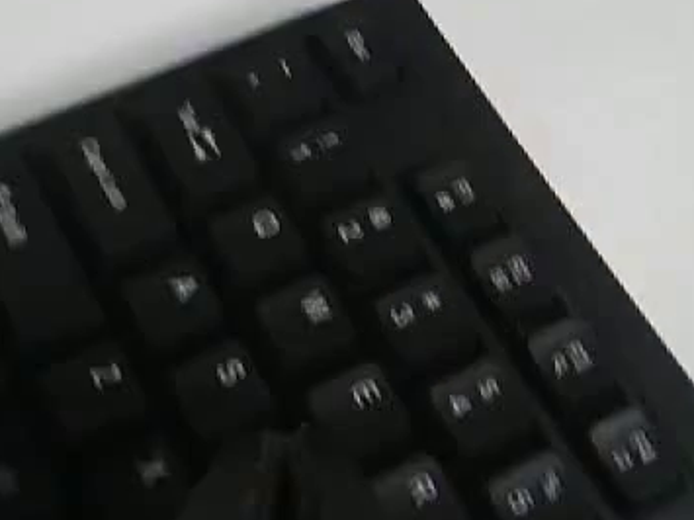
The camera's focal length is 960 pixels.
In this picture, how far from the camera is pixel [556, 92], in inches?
approx. 8.7 inches
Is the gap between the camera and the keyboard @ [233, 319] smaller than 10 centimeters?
no
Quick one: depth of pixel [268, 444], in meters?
approx. 0.108 meters
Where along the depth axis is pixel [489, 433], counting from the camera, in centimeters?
approx. 16.5 centimeters
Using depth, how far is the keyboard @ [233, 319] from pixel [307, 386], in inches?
approx. 0.7 inches
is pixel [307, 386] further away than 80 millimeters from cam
yes
